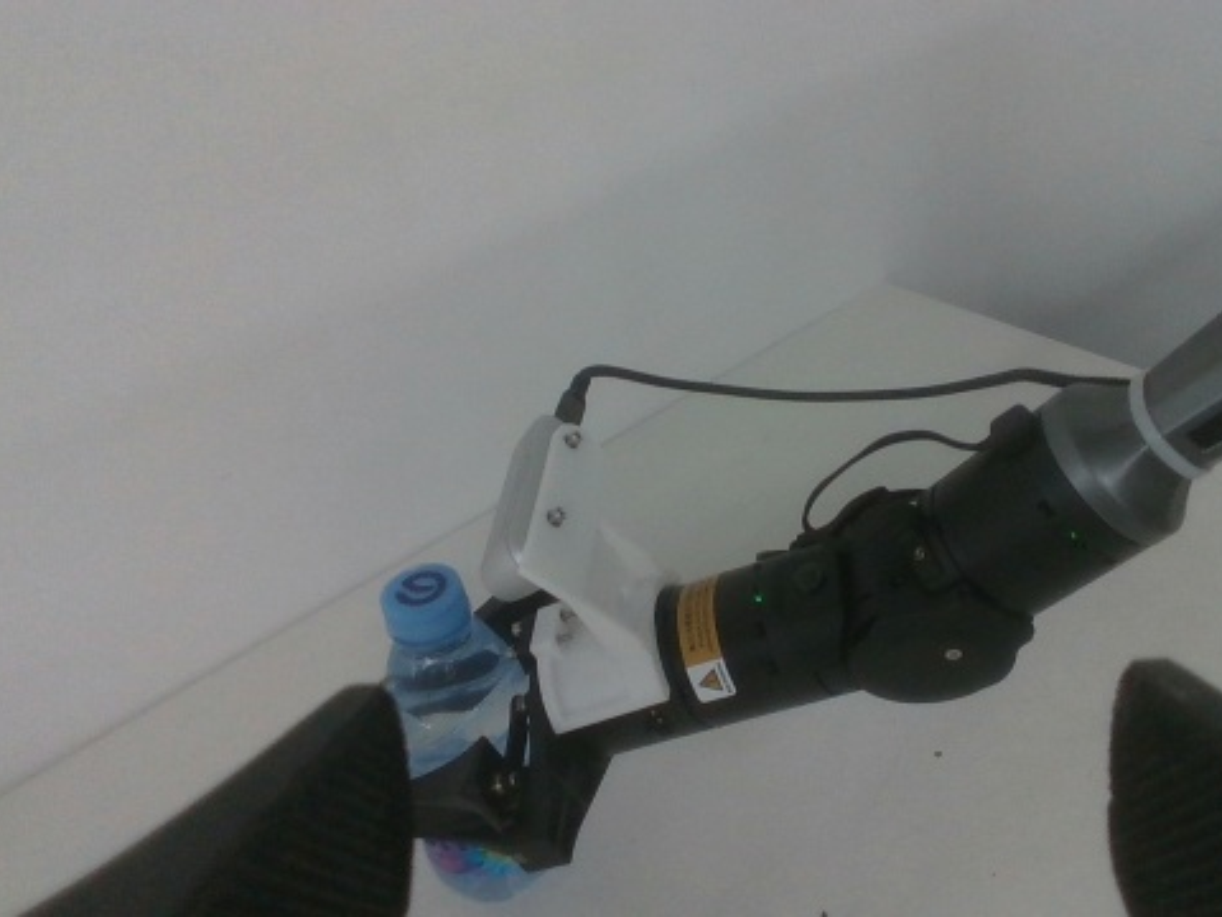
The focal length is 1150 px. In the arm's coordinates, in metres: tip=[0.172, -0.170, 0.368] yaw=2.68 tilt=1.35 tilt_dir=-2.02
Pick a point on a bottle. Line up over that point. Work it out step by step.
Bottle: pixel (439, 683)
Where the gripper would land: below the image
Offset right in the image ≈ -0.132 m
Offset up in the image ≈ 0.231 m
Image right, in the arm's axes = (cos(yaw), sin(yaw)) = (cos(2.68), sin(2.68)) = (-0.895, 0.445)
Image up, in the arm's axes = (-sin(yaw), cos(yaw)) = (-0.445, -0.895)
Move = offset right × image right + offset up × image up = -0.132 × (-0.895, 0.445) + 0.231 × (-0.445, -0.895) = (0.015, -0.265) m
Goal = tip + move = (0.172, -0.170) + (0.015, -0.265) = (0.187, -0.435) m
Distance to move = √(0.015² + (-0.265)²) = 0.265 m
Lined up already (within 0.02 m)? 0.265 ≥ 0.02, so no
